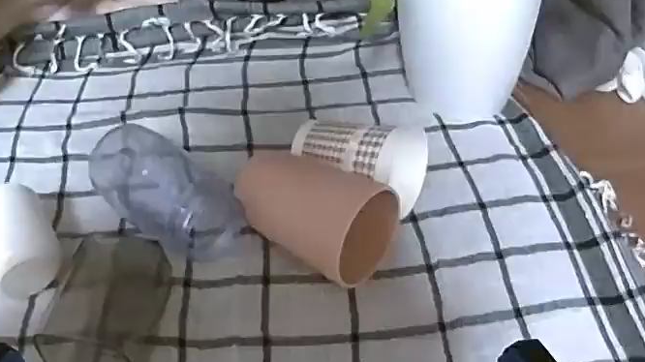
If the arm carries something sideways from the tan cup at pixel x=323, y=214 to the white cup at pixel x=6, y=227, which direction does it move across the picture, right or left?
left
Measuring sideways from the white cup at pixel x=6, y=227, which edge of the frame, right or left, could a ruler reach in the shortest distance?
left
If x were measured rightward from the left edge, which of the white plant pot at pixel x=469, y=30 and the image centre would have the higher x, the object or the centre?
the object
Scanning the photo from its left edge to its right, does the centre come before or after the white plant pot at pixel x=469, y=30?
before
